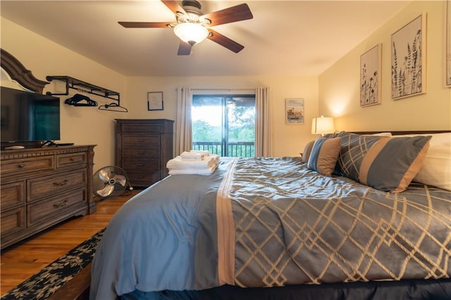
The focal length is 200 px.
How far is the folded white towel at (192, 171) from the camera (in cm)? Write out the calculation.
Endpoints: (168, 174), (215, 170)
Real size ≈ 36.8 cm
Size in pixels = √((215 - 168)² + (174 - 170)²) = 47 px
Depth = focal length · real size / size in pixels = 200 · 36.8 / 47 = 156.6 cm
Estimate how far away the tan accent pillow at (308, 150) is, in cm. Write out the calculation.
Endpoints: (312, 140), (304, 162)
Real size ≈ 26.4 cm
Size in pixels = √((312 - 304)² + (162 - 140)²) = 23 px
Depth = focal length · real size / size in pixels = 200 · 26.4 / 23 = 229.6 cm
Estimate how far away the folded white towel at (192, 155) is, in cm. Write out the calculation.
Endpoints: (180, 155), (204, 155)
Real size ≈ 20.5 cm
Size in pixels = 204 - 180 = 24 px
Depth = focal length · real size / size in pixels = 200 · 20.5 / 24 = 170.8 cm
